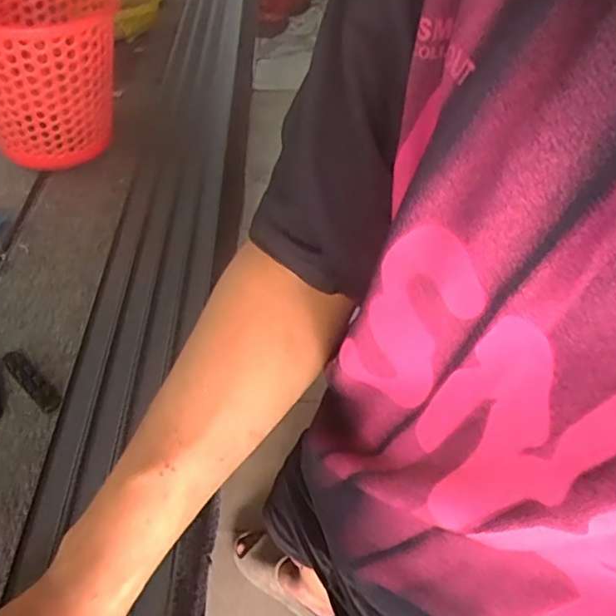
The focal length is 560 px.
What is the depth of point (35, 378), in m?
0.501
